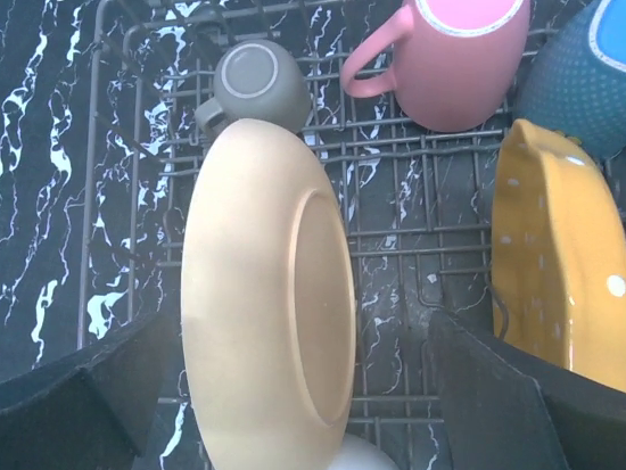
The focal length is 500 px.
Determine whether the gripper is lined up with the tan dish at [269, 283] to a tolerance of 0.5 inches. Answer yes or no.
no
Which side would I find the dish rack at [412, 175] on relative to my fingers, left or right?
right
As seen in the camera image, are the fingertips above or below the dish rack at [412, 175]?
below
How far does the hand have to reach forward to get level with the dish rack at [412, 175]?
0.199 metres
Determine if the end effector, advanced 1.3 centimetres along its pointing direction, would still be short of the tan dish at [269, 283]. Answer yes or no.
yes
